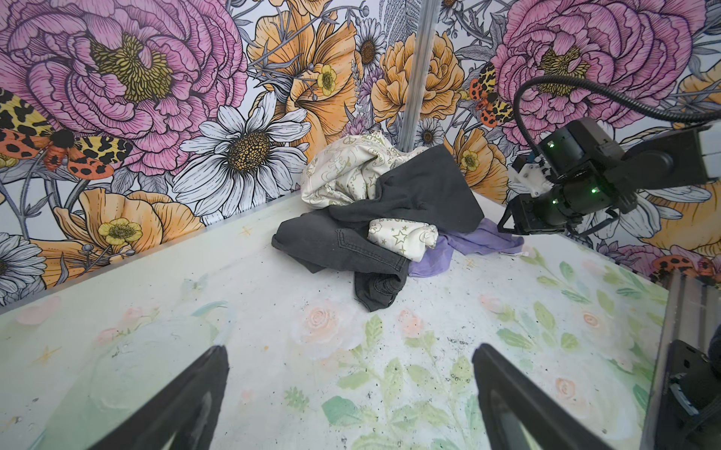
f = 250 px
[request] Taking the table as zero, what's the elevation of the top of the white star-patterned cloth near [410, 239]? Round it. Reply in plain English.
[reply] Its top is 4 inches up.
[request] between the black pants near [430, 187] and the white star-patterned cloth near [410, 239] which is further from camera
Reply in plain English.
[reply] Looks like the black pants.
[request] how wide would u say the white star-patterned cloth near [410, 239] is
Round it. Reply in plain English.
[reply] 2 inches wide.
